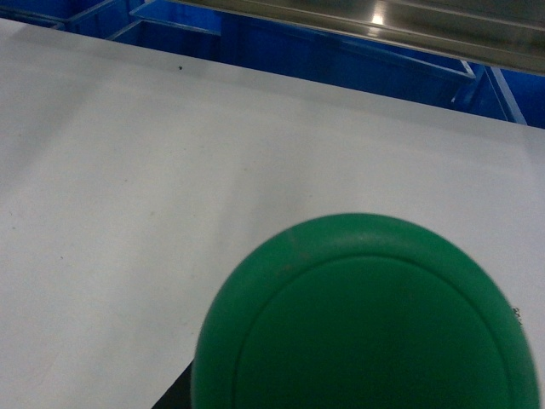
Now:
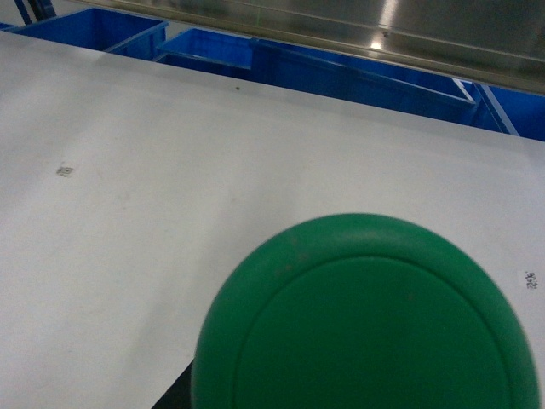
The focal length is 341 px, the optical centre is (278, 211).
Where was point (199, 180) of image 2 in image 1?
[112, 188]
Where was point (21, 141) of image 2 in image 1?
out of view
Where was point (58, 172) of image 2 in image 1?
out of view
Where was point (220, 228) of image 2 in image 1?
[126, 254]
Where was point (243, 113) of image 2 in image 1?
[182, 99]
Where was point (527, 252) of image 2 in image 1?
[513, 280]
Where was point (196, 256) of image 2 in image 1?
[89, 293]
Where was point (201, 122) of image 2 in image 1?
[127, 111]
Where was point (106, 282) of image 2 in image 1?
out of view
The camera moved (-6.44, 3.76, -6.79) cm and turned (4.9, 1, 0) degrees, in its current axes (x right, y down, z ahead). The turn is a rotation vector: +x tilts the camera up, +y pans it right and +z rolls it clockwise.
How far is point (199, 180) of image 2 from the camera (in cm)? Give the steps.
Match in image 1: (112, 188)
Lens distortion: small
Without the rotation = (112, 188) rotated by (-4.9, -1, 0) degrees = (105, 217)
Disparity in x = 105 - 199 = -94 px
Pixels from centre = 105 - 278 = -173 px
Depth = (focal length * move right - pixels from centre * move ahead) / disparity = (341 * (-6.44) - (-173) * (-6.79)) / (-94) = (-2196.04 - 1174.67) / (-94) = -3370.71 / (-94) = 35.9 cm
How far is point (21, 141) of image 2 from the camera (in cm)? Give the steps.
Match in image 1: out of view, so can't triangulate
Depth: about 36.8 cm
